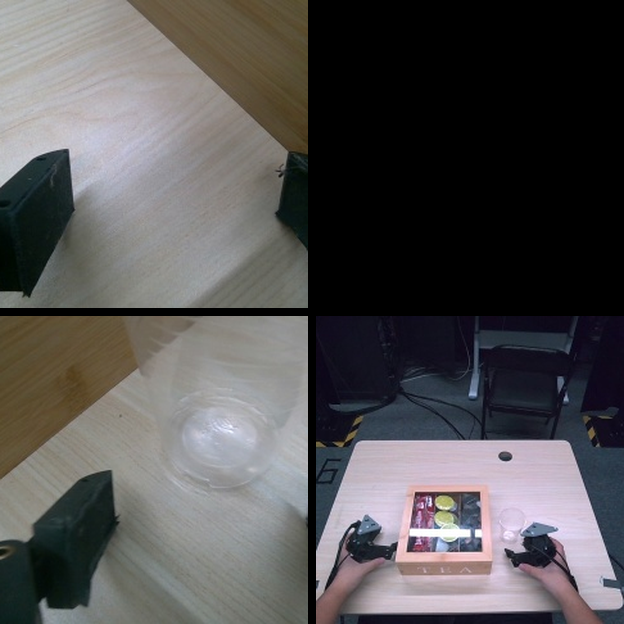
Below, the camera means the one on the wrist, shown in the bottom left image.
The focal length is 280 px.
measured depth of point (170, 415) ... 13 cm
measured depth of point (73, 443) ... 13 cm
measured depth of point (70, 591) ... 6 cm
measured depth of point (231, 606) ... 9 cm
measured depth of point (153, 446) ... 12 cm
